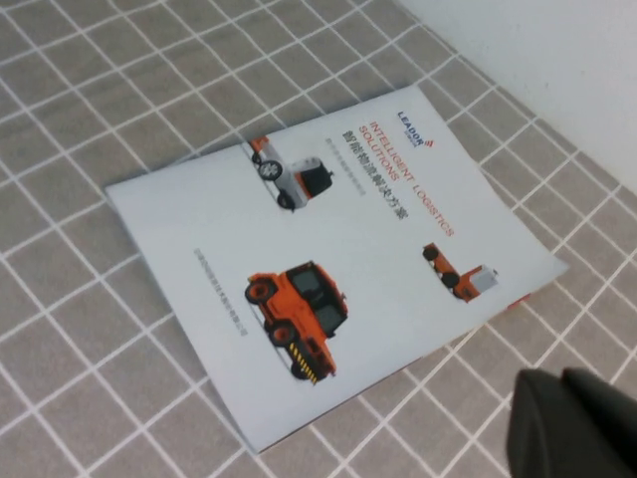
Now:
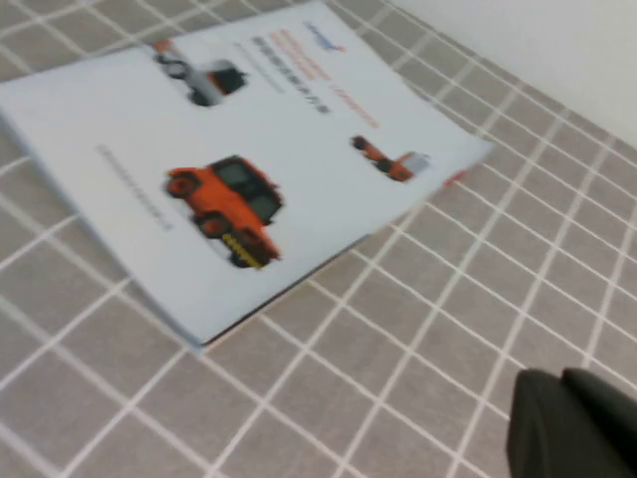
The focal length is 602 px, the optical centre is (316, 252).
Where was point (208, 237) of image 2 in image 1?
[276, 345]
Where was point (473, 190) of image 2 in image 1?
[539, 316]
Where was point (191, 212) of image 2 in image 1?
[264, 319]
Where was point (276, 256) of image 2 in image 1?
[332, 371]
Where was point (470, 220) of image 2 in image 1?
[527, 347]
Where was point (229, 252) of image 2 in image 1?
[291, 362]
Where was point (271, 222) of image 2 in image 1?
[334, 334]
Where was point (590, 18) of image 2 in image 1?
out of view
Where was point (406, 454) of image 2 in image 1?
out of view
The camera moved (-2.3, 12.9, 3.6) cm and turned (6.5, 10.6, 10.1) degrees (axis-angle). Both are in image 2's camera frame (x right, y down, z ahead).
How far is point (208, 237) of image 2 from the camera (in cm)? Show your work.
Match in image 1: (276, 345)
Lens distortion: small
With the camera's turn undone = (276, 345) rotated by (-6.5, -10.6, -10.1) degrees = (184, 436)
Shift in y = 436 − 237 = 199 px
Pixels from centre = 436 − 252 = 184 px
Depth = (focal length × move down − pixels from centre × move ahead) ÷ shift = (602 × 12.9 − 184 × 3.6) ÷ 199 = (7765.8 − 662.4) ÷ 199 = 7103.4 ÷ 199 = 35.7 cm
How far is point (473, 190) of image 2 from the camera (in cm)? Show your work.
Match in image 1: (539, 316)
Lens distortion: small
With the camera's turn undone = (539, 316) rotated by (-6.5, -10.6, -10.1) degrees = (435, 352)
Shift in y = 352 − 190 = 162 px
Pixels from centre = 352 − 252 = 100 px
Depth = (focal length × move down − pixels from centre × move ahead) ÷ shift = (602 × 12.9 − 100 × 3.6) ÷ 162 = (7765.8 − 360) ÷ 162 = 7405.8 ÷ 162 = 45.7 cm
